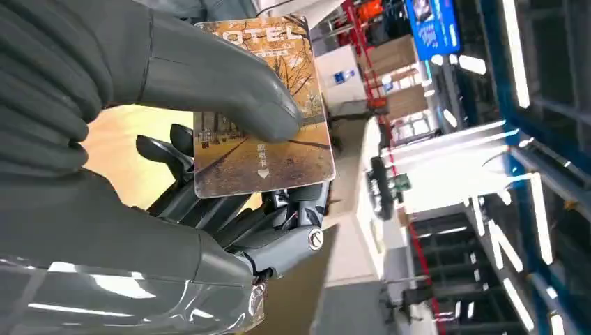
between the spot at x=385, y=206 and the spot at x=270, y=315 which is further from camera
The spot at x=385, y=206
